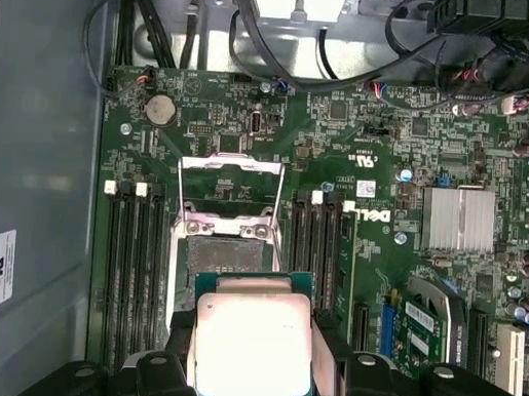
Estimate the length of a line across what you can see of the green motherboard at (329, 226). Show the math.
True span ≈ 30.2 cm
Edge pixels: (94, 216), (527, 236)
Span in the image = √((527 - 94)² + (236 - 216)²) = 433 px
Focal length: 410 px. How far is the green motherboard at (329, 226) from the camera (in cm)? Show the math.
Distance from the camera = focal length · true span / span in the image = 410 · 30.2 / 433 = 28.6 cm
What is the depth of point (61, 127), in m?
0.217
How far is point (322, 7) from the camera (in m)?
0.204
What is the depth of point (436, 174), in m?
0.283
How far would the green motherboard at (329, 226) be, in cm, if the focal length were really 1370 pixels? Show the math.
Distance from the camera = focal length · true span / span in the image = 1370 · 30.2 / 433 = 95.6 cm
